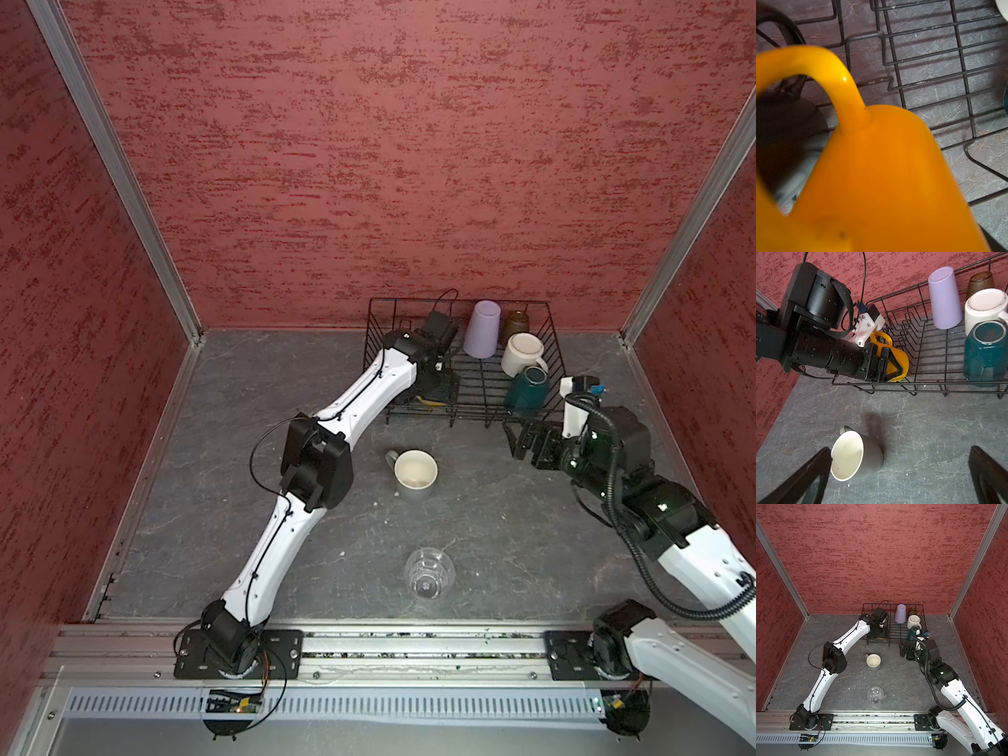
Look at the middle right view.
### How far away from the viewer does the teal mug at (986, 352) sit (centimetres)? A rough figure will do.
23

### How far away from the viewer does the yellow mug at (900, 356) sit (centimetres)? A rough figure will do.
34

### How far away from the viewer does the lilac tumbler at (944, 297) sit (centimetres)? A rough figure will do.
36

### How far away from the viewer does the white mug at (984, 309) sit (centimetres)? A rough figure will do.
30

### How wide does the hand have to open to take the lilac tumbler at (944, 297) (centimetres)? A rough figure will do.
7

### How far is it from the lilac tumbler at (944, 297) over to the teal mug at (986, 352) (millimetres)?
197

